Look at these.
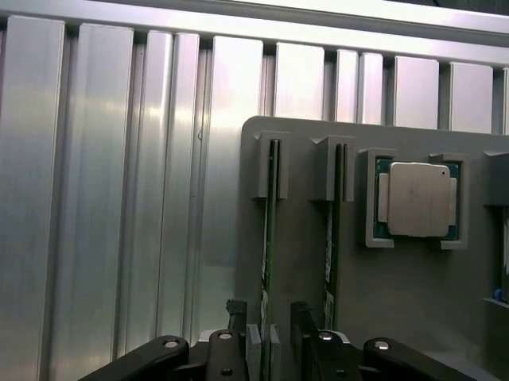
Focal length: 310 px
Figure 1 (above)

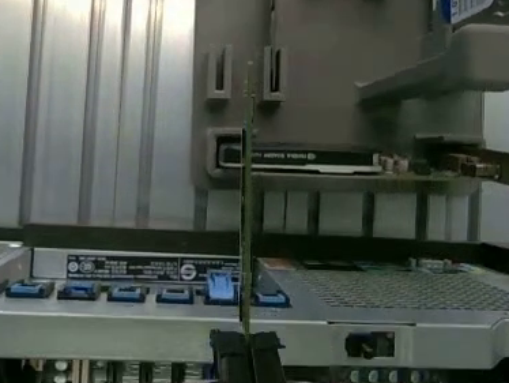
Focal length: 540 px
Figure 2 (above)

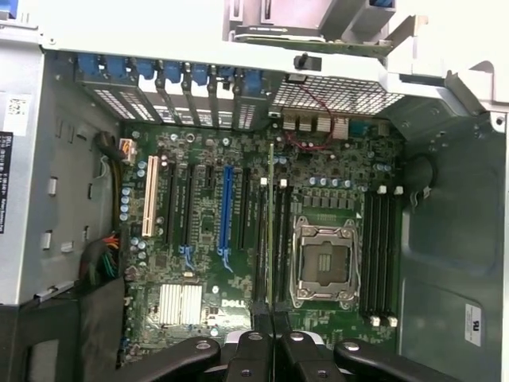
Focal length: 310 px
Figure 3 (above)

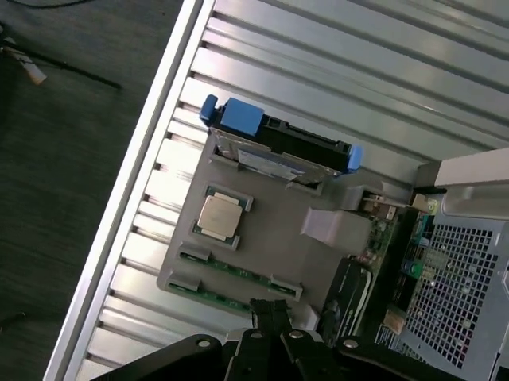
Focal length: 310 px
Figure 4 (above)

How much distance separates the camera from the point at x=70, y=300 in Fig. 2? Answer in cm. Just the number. 21.7
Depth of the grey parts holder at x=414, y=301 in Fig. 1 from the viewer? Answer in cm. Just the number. 19.3
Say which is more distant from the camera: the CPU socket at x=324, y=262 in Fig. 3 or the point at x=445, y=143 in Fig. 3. CPU socket at x=324, y=262 in Fig. 3
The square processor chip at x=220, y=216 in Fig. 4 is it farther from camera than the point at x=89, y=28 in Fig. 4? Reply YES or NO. NO
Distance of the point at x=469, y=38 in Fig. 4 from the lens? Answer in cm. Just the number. 39.5
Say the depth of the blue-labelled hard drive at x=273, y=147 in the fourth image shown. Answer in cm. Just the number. 22.2
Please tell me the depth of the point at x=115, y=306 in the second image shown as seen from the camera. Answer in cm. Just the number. 21.3
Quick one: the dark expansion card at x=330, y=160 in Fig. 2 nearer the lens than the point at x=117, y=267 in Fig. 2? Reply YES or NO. YES
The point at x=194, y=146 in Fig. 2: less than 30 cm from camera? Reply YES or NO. NO
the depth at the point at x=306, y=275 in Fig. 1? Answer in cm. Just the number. 18.7
